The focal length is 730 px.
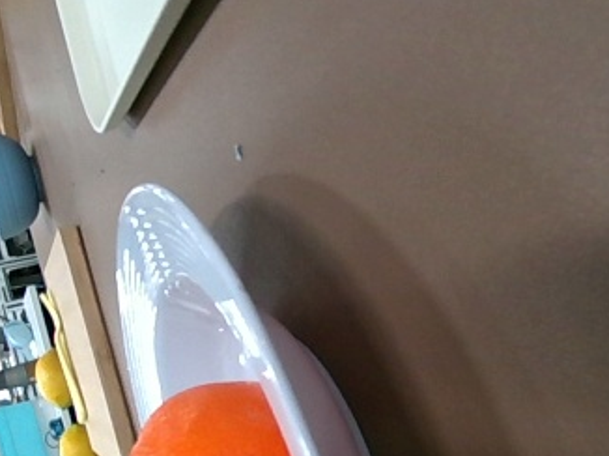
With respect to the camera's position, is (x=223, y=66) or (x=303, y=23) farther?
(x=223, y=66)

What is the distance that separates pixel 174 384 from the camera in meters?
0.30

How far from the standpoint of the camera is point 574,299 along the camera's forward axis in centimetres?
11.4

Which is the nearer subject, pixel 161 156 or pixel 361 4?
pixel 361 4

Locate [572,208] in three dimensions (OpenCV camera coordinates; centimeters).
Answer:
(4.3, -0.3, 11.1)

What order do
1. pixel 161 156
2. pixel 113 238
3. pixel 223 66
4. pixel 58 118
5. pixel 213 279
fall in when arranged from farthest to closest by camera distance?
pixel 58 118, pixel 113 238, pixel 161 156, pixel 223 66, pixel 213 279

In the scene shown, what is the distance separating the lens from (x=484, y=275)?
13.6cm

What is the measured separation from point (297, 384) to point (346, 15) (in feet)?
0.27

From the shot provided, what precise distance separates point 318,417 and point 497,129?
0.07m

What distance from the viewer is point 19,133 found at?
103.3cm

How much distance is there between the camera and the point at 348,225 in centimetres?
18.5

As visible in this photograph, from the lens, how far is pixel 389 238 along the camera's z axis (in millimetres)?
167

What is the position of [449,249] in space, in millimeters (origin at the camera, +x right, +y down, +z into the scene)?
(30, 4, 146)

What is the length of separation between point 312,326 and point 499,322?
0.306ft

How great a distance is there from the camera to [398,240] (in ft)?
0.54

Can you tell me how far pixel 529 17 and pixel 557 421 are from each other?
69 millimetres

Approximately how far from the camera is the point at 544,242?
0.12m

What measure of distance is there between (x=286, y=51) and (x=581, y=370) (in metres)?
0.12

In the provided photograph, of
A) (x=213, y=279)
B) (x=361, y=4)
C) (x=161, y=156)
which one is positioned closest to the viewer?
(x=361, y=4)

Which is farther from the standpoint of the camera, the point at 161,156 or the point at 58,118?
the point at 58,118

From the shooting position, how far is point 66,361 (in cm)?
91.7

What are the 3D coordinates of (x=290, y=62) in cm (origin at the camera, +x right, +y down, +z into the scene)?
(-0.3, -4.3, 19.8)
